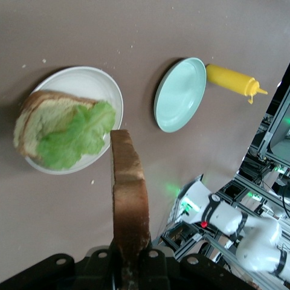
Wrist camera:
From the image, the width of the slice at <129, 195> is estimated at 1.7 centimeters.
